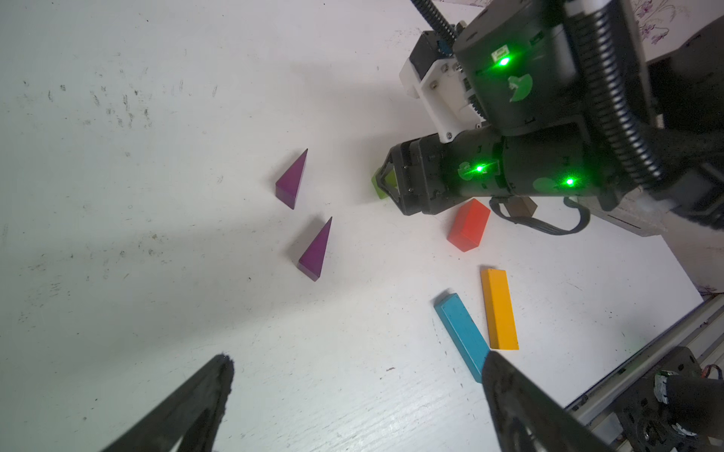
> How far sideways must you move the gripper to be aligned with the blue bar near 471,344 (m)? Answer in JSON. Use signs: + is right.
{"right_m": 0.129}
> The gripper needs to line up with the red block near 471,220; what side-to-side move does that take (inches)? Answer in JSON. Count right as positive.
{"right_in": 5.8}
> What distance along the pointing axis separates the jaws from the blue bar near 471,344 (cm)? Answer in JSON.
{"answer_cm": 13.6}
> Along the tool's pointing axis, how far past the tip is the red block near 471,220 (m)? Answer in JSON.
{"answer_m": 0.233}
